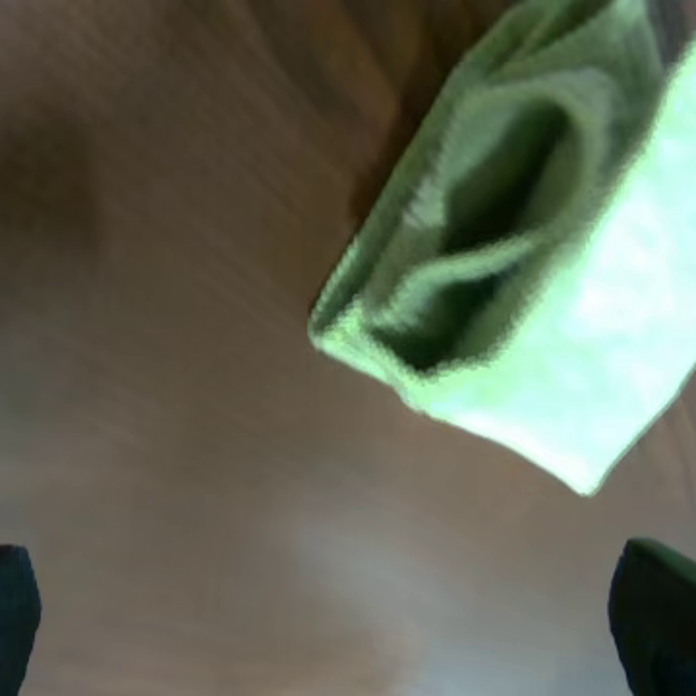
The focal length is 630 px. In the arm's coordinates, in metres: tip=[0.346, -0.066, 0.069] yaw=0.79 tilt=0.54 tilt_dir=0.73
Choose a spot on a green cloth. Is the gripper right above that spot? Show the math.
Green cloth: at (567, 240)
Spot straight below the gripper: (141, 352)
Error right in the image ≈ 0.074 m
Error up in the image ≈ 0.034 m
Image right, in the arm's axes = (cos(yaw), sin(yaw)) = (cos(0.79), sin(0.79)) = (0.704, 0.710)
Image up, in the arm's axes = (-sin(yaw), cos(yaw)) = (-0.710, 0.704)
Move = error right × image right + error up × image up = 0.074 × (0.704, 0.710) + 0.034 × (-0.710, 0.704) = (0.028, 0.076) m
Goal = tip + move = (0.346, -0.066) + (0.028, 0.076) = (0.374, 0.010) m
Distance to move = √(0.028² + 0.076²) = 0.081 m
Lined up (within 0.02 m)? 0.081 ≥ 0.02, so no
